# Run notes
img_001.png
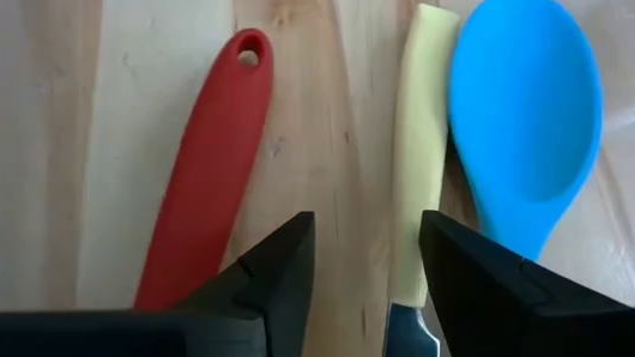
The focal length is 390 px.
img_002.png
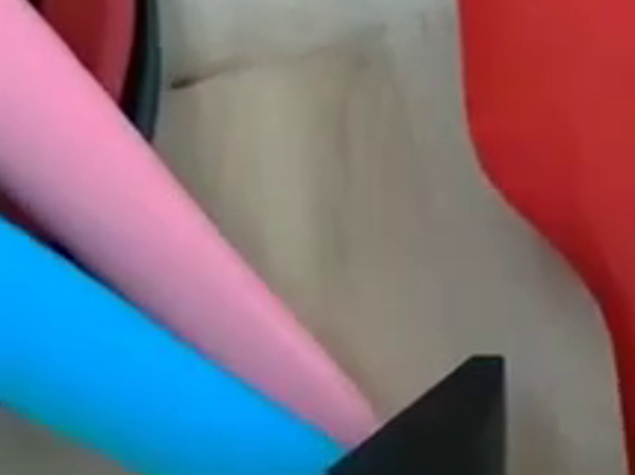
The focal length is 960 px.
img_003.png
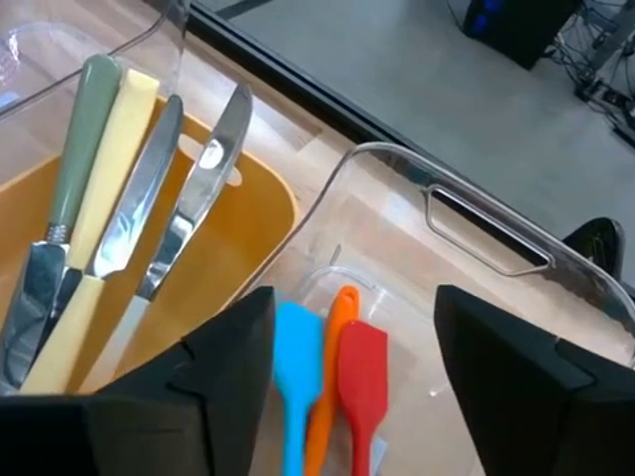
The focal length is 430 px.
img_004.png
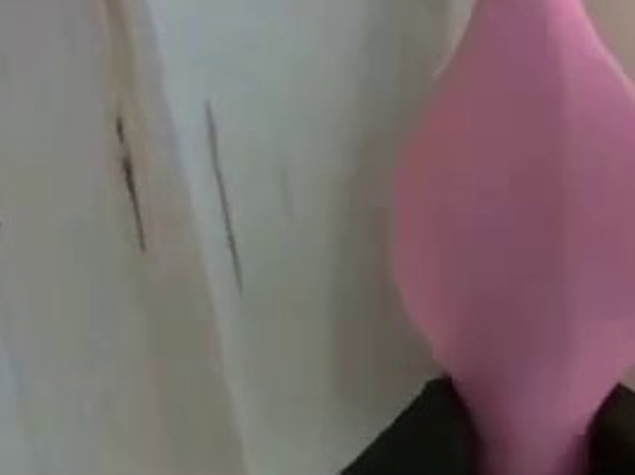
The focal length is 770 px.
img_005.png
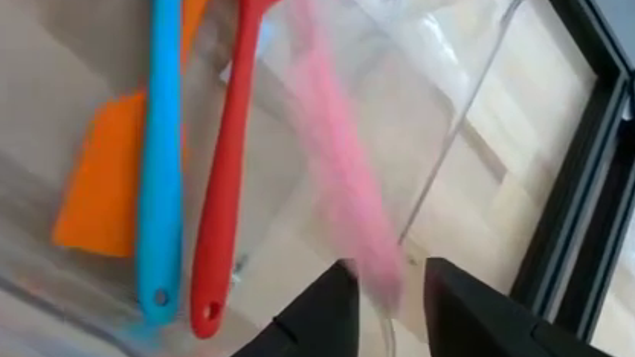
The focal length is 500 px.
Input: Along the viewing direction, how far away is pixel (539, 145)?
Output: around 34.1 cm
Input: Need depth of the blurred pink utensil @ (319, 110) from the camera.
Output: around 25.0 cm
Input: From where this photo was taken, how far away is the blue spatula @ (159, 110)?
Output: around 18.8 cm
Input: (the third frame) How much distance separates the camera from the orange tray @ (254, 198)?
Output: around 24.5 cm
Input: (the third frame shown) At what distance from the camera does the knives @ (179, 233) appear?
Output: around 21.9 cm
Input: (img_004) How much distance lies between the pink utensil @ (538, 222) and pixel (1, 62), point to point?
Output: around 6.7 cm
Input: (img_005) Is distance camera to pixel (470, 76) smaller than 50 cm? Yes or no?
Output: yes
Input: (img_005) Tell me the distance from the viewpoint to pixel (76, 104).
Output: around 19.5 cm
